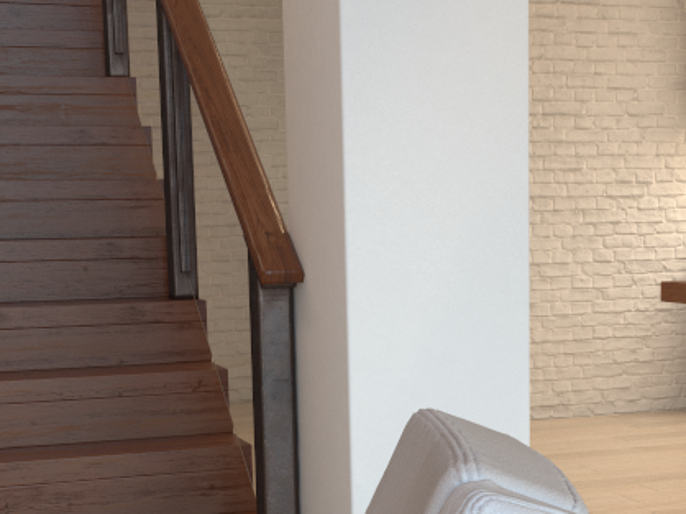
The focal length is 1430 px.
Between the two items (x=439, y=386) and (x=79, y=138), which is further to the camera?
(x=79, y=138)

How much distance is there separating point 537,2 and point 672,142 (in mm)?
1134

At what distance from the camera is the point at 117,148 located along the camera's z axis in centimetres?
513

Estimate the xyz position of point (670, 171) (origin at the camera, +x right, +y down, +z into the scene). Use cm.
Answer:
(189, -49, 831)

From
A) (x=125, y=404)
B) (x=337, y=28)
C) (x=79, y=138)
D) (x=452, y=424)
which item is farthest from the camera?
(x=79, y=138)

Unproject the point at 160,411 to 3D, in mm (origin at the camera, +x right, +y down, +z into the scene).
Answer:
(-532, 450, 4172)

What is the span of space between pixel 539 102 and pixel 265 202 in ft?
15.1

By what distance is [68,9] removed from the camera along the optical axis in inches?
229

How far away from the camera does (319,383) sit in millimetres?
3406

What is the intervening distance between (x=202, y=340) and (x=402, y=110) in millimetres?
1484

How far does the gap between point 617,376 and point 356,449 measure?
5284 mm

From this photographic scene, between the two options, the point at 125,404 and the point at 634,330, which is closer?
the point at 125,404

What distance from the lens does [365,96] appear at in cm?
319

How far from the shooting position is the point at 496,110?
329 centimetres

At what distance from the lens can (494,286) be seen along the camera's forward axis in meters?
3.30

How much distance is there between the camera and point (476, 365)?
129 inches

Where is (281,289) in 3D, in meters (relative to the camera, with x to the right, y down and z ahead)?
(-0.15, 0.08, 3.56)

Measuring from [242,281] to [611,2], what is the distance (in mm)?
4901

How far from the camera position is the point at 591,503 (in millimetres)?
5698

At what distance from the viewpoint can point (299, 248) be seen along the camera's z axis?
11.6 ft

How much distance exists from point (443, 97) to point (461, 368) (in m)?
0.61

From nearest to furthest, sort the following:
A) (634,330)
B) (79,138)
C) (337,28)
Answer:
(337,28) < (79,138) < (634,330)

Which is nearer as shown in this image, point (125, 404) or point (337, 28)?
point (337, 28)
